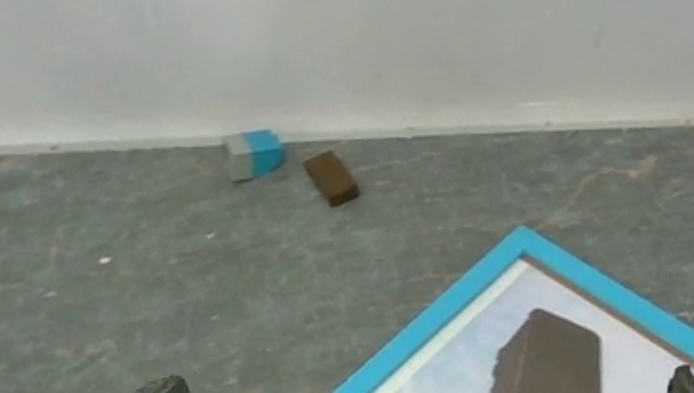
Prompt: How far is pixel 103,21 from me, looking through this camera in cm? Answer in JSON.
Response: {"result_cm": 82.0}

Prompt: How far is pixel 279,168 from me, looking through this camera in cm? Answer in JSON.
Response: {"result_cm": 82.8}

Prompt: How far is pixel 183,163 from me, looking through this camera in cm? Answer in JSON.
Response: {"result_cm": 85.8}

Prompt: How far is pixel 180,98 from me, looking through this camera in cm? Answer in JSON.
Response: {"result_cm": 86.9}

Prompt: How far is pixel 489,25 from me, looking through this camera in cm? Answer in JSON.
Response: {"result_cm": 76.5}

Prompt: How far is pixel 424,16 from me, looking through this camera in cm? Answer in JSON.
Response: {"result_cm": 76.9}

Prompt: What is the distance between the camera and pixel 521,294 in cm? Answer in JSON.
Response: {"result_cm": 66.8}

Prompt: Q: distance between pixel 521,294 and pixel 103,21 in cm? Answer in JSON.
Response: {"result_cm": 46.5}

